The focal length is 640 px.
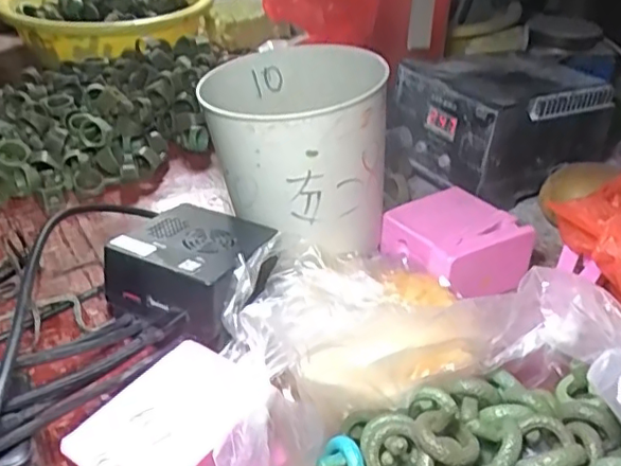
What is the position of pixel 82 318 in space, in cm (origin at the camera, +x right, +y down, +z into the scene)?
(-13.7, 5.1, 38.2)

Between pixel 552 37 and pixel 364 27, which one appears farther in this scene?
pixel 552 37

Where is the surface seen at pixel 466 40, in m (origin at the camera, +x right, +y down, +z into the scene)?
(0.158, -0.195, 0.642)

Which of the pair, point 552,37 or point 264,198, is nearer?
point 264,198

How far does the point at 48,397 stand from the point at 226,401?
8.3cm

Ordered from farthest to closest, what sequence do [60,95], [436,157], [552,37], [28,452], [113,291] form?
[552,37], [60,95], [436,157], [113,291], [28,452]

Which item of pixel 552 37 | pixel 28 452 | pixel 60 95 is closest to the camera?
pixel 28 452

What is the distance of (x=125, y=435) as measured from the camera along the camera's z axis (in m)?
0.238

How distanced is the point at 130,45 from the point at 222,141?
13.71 inches

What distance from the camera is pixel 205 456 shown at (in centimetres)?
23.0

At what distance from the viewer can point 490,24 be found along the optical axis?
2.257ft

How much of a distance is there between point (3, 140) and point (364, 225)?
0.303 m

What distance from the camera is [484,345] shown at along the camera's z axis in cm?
29.8

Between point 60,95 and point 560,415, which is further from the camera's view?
point 60,95

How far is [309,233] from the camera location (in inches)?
15.45

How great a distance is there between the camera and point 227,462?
225mm

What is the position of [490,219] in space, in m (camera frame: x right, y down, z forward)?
(0.117, -0.009, 0.412)

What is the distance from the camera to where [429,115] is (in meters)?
0.505

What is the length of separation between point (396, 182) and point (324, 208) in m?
0.123

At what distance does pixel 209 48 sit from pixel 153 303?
0.366m

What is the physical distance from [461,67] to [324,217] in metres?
0.207

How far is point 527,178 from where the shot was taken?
1.611ft

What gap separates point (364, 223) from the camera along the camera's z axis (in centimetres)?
40.8
